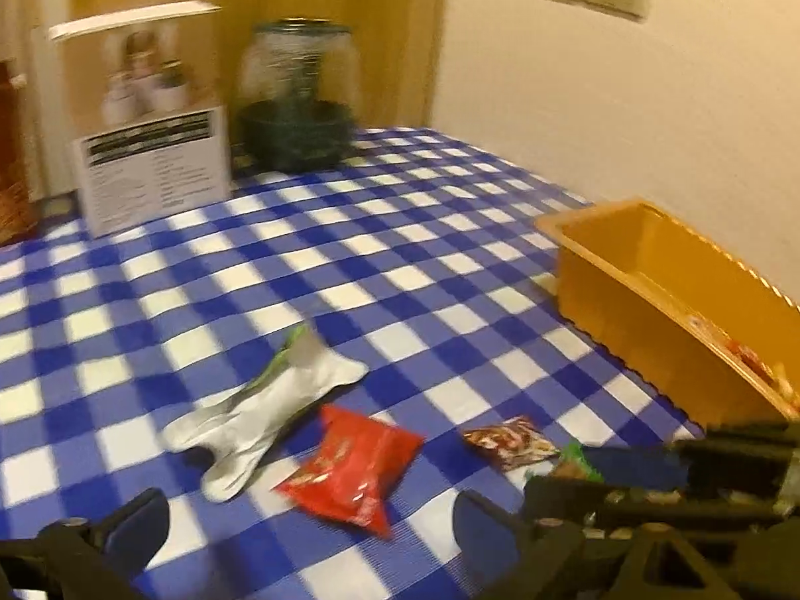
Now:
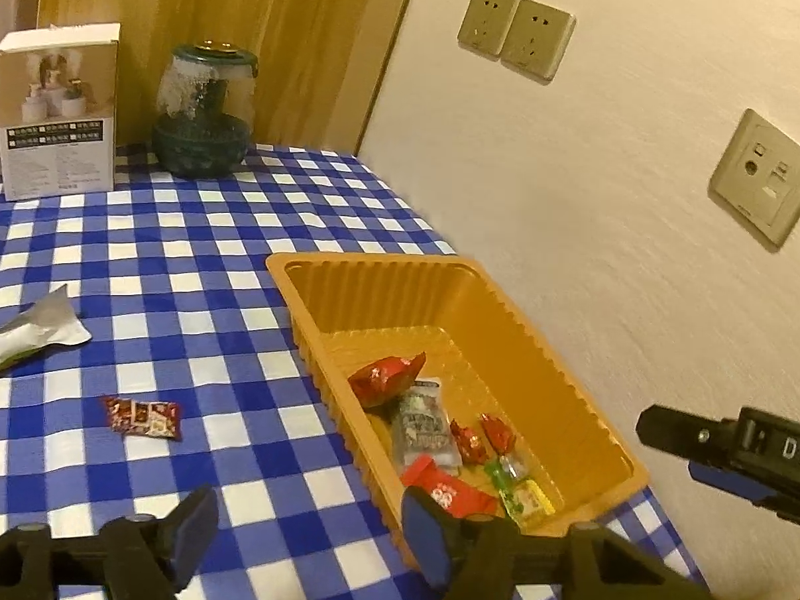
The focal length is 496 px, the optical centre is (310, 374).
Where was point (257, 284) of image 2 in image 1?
[476, 265]
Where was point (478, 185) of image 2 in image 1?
[592, 129]
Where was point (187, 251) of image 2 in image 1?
[378, 245]
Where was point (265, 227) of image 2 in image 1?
[426, 206]
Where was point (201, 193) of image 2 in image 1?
[332, 184]
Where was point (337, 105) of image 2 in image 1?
[404, 77]
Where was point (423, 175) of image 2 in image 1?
[522, 131]
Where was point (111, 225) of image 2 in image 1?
[264, 233]
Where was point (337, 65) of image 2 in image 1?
[397, 34]
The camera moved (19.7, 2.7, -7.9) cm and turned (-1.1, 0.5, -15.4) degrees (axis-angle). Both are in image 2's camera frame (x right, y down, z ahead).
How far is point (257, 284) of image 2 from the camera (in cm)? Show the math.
Match in image 1: (476, 265)
Lens distortion: too large to triangulate
Estimated depth ≈ 45.0 cm
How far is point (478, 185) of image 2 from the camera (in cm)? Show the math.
Match in image 1: (592, 129)
Lens distortion: too large to triangulate
Estimated depth ≈ 54.5 cm
